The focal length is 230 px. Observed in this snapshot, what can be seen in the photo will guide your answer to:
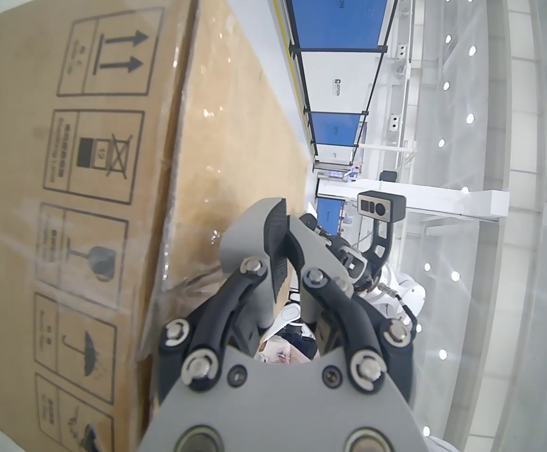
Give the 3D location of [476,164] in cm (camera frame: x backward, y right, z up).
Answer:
(-681.3, 675.0, 204.6)

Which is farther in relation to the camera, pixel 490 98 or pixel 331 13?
pixel 490 98

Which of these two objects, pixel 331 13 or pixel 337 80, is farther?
pixel 337 80

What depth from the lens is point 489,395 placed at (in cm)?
586.6

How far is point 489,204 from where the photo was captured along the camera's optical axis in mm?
5916

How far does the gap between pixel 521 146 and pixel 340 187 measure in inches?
216.60

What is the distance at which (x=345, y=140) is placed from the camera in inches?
195.44

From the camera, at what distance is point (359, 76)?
113.51 inches

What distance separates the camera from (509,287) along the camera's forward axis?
5.873 metres

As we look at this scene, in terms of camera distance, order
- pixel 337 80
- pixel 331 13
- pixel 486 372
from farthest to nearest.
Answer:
pixel 486 372
pixel 337 80
pixel 331 13

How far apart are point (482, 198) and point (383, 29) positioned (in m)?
6.554

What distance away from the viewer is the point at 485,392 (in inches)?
232.50

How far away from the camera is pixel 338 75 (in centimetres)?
296.2

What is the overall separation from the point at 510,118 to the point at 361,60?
22.559 ft

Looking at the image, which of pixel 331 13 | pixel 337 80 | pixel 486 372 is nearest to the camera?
pixel 331 13

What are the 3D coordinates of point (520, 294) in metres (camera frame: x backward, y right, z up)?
(-5.764, 7.186, -2.021)

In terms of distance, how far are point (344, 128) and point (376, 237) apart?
4748 millimetres

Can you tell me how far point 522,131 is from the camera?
5667 millimetres

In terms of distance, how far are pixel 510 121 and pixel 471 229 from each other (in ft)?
11.504

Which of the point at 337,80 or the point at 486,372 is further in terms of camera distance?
the point at 486,372

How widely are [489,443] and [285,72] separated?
11197 millimetres

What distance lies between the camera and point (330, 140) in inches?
201.04

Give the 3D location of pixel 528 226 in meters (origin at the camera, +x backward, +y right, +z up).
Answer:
(-5.760, 7.478, -0.058)
